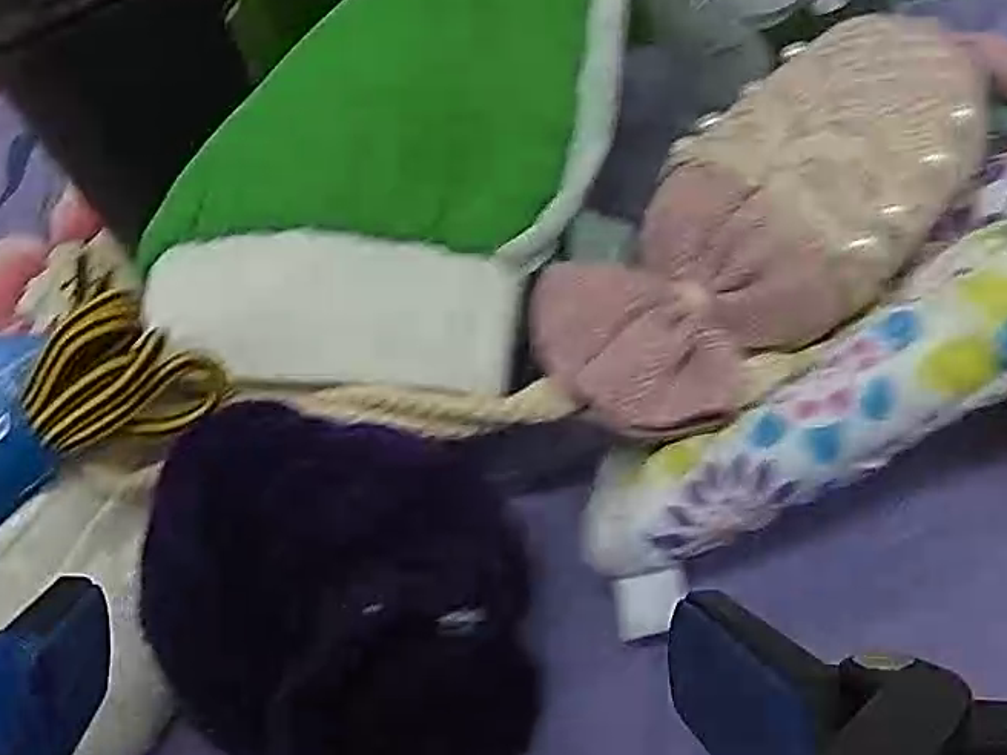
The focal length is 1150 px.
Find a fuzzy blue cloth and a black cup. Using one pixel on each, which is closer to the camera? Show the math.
Fuzzy blue cloth: at (333, 583), depth ≈ 18.6 cm
Black cup: at (94, 16), depth ≈ 30.4 cm
Comparison: 18.6 < 30.4
Closer: fuzzy blue cloth
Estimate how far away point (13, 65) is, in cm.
31.5
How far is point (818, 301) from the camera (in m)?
0.207
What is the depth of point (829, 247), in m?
0.206
